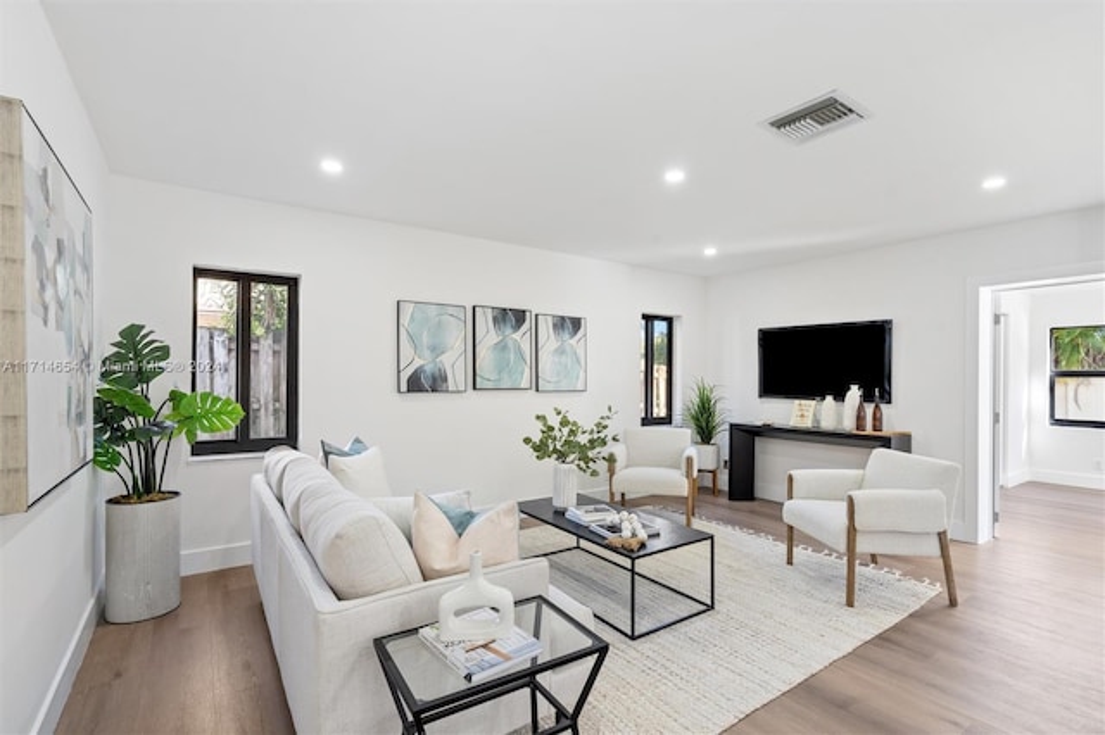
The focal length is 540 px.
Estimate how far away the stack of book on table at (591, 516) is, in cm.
342.4
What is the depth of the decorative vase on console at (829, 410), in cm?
514.8
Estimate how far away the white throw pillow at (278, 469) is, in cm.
288.7
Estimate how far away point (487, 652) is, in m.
1.500
